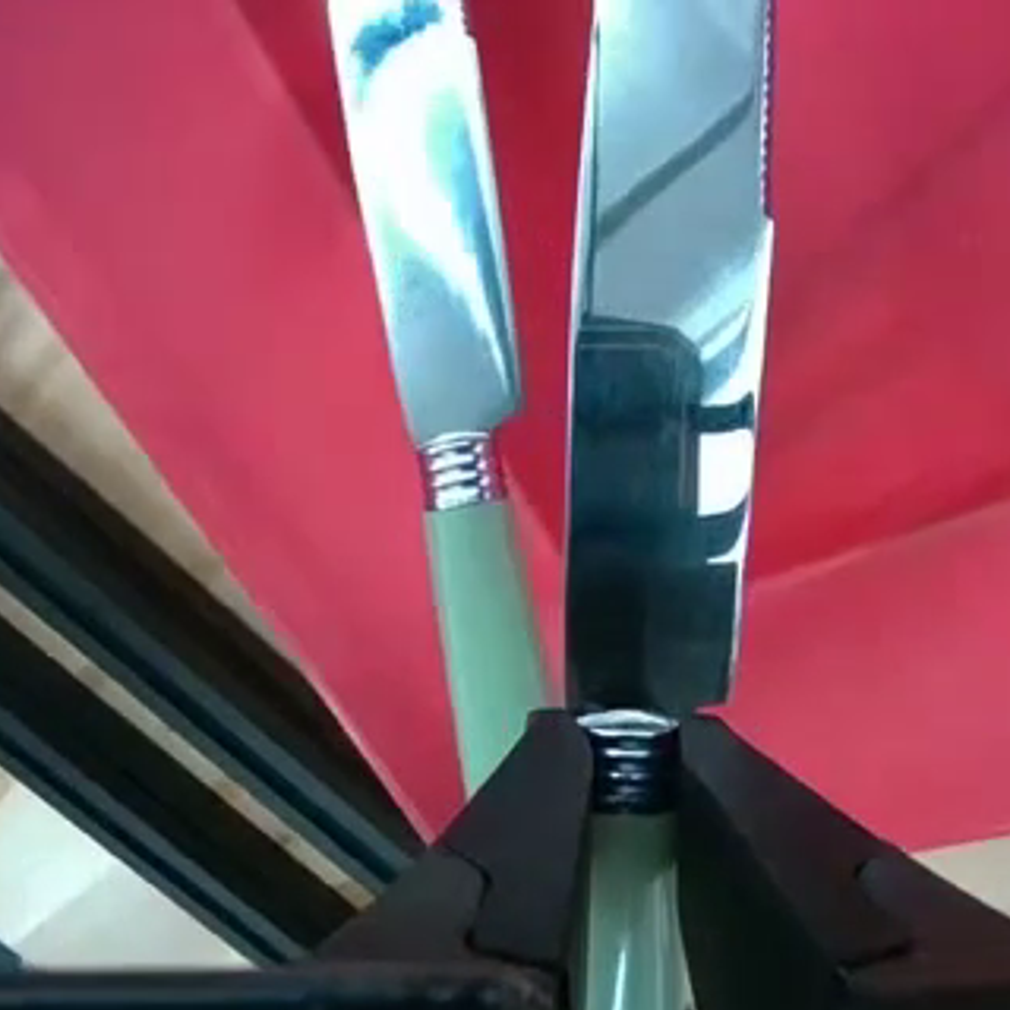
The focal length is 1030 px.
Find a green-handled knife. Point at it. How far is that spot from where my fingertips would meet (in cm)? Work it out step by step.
Where the fingertips would meet: at (630, 757), depth ≈ 11.0 cm
Green-handled knife: at (418, 143), depth ≈ 12.2 cm
Ahead = object depth - fingertip depth = 12.2 - 11.0 = 1.2 cm
Right of the fingertips ≈ -2.4 cm
Down from the fingertips ≈ -7.1 cm
Total distance = √(ahead² + right² + down²) = √(1.2² + (-2.4)² + (-7.1)²) = 7.6 cm
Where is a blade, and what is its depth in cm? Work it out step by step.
Location: (670, 209)
Opposite edges: (576, 352), (762, 359)
Apparent size = √((762 - 576)² + (359 - 352)²) = 186 px
Real size ≈ 1.8 cm
Distance = focal length · real size / apparent size = 1030 · 1.8 / 186 = 10.0 cm
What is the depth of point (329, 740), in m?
0.231
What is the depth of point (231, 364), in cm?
13.9
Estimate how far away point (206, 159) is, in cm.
14.5
